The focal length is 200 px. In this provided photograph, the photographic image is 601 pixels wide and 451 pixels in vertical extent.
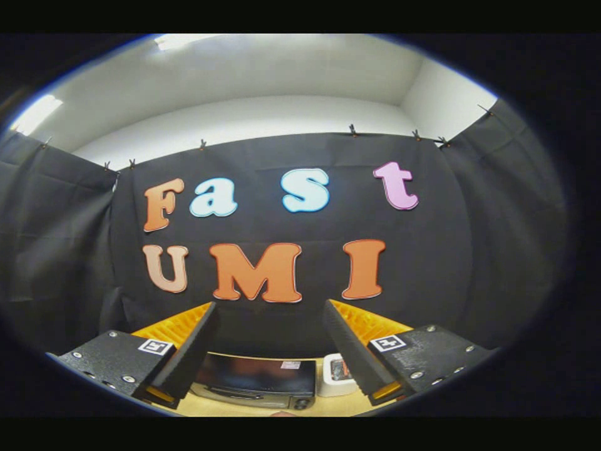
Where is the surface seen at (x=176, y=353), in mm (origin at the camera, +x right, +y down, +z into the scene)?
(-52, 65, 61)

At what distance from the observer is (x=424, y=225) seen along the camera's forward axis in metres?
0.692

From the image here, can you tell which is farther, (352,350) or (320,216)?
(320,216)

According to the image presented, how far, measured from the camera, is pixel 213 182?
0.724 meters

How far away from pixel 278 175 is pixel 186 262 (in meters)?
0.509

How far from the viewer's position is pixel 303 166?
73.1 cm

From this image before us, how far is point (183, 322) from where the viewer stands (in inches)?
3.70

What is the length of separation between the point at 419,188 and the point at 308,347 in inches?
31.79

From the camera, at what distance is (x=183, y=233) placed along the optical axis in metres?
0.690

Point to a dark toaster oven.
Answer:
(256, 381)

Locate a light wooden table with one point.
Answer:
(240, 408)

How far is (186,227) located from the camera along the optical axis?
2.275ft

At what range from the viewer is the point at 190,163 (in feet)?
2.478

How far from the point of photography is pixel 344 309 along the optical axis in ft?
0.410

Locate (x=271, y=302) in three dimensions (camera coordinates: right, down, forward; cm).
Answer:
(-9.2, 29.8, 64.1)

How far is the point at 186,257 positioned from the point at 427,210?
95.7 centimetres

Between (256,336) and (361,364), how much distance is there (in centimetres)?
69.3

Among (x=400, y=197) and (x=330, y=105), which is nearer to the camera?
(x=400, y=197)

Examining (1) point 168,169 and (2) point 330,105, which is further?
(2) point 330,105
